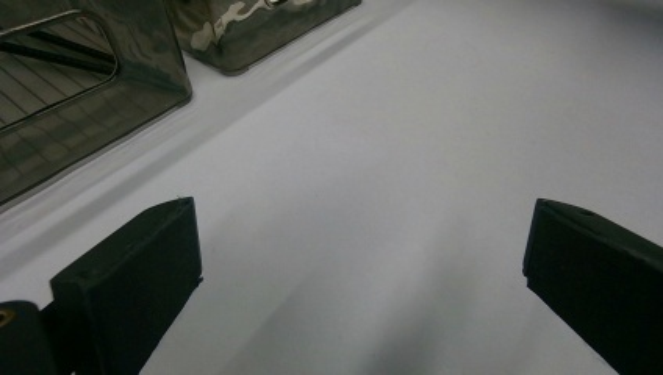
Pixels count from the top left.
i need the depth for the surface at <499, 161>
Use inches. 7.0in
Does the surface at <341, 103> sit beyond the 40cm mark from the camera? no
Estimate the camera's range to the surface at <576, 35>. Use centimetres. 26.6cm
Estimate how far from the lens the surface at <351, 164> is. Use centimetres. 17.1cm
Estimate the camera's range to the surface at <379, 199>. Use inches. 6.2in
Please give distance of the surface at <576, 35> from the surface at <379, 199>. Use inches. 9.4in
